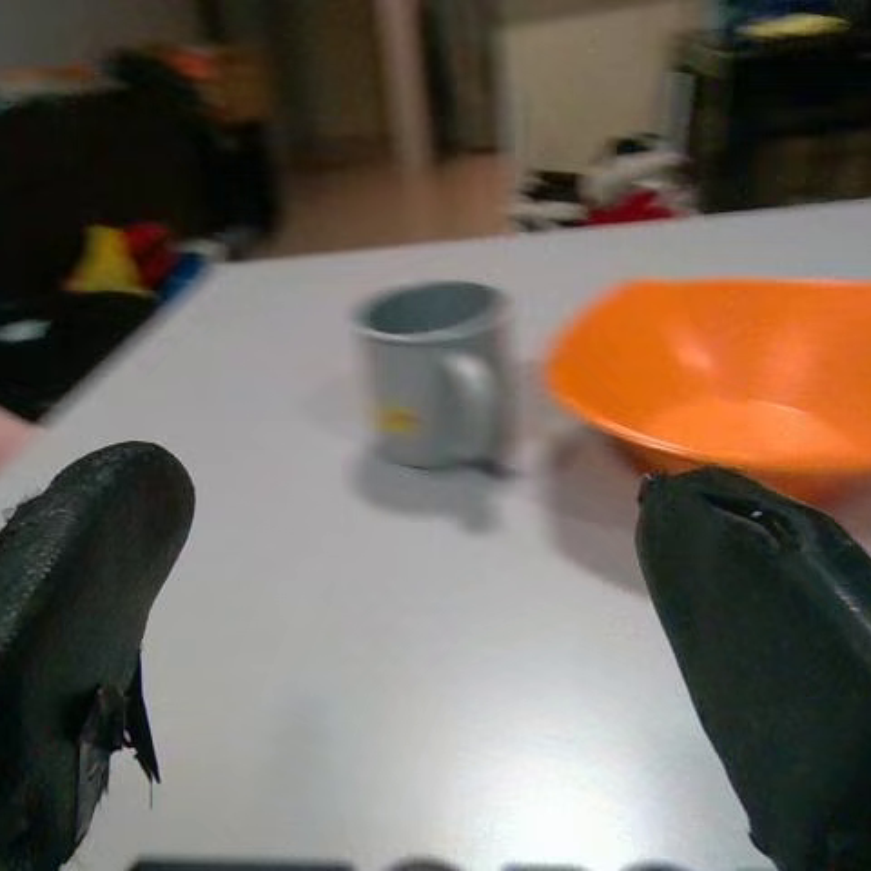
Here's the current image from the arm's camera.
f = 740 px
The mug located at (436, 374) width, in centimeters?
6.8 centimeters.
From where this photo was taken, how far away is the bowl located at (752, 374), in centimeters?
39.4 centimeters.
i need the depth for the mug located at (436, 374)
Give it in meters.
0.360 meters.
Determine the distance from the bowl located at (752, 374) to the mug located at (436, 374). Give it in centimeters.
17.7 centimeters.
